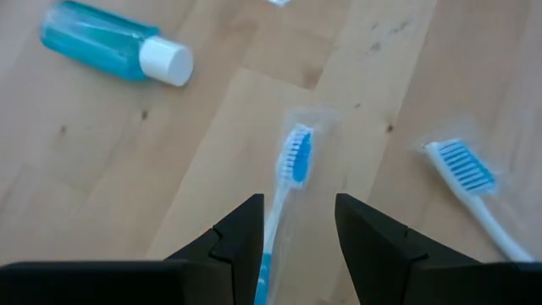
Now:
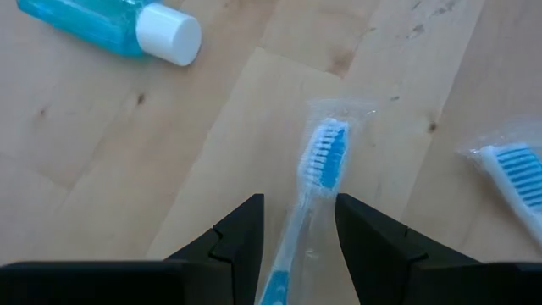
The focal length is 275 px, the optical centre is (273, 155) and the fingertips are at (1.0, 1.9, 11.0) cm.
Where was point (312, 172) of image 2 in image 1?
[285, 169]
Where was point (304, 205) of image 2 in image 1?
[281, 197]
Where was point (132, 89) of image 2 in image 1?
[137, 107]
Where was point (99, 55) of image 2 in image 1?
[108, 80]
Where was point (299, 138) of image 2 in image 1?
[276, 142]
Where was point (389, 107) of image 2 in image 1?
[353, 113]
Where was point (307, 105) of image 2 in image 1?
[283, 114]
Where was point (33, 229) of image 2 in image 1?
[56, 229]
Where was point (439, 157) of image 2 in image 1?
[395, 153]
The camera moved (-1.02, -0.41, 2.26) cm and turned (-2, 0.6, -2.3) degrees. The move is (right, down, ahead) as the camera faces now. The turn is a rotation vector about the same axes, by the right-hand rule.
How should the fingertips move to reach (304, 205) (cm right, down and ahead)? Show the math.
In image 1: (281, 197)
Lens distortion: small
With the camera's turn undone = (281, 197) rotated by (2, -0.6, 2.3) degrees = (277, 187)
Disparity in x = 277 - 304 = -27 px
Pixels from centre = 277 - 273 = 4 px
Depth = (focal length * move right - pixels from centre * move ahead) / disparity = (275 * (-1.02) - 4 * 2.26) / (-27) = (-280.5 - 9.04) / (-27) = -289.54 / (-27) = 10.7 cm
Right of the camera = (x - centre x) * depth / focal length = (304 - 273) * 10.7 / 275 = 1.2 cm
Down from the camera = (y - centre y) * depth / focal length = (205 - 155) * 10.7 / 275 = 1.9 cm
From the fingertips = (right, down, depth) - fingertips = (1.2, 1.9, 10.7) - (1.0, 1.9, 11.0) = (0.2, 0.0, -0.3) cm
Between the fingers? yes
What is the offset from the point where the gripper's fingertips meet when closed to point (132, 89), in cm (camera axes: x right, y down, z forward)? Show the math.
In image 1: (137, 107)
Lens distortion: small
With the camera's turn undone = (137, 107) rotated by (2, -0.6, 2.3) degrees = (135, 91)
Disparity in x = 135 - 132 = 3 px, too small to triangulate
Estimated depth: about 13.2 cm
Right of the camera = (x - centre x) * depth / focal length = (132 - 273) * 13.2 / 275 = -6.8 cm
Down from the camera = (y - centre y) * depth / focal length = (89 - 155) * 13.2 / 275 = -3.2 cm
From the fingertips = (right, down, depth) - fingertips = (-6.8, -3.2, 13.2) - (1.0, 1.9, 11.0) = (-7.8, -5.1, 2.2) cm
Between the fingers? no
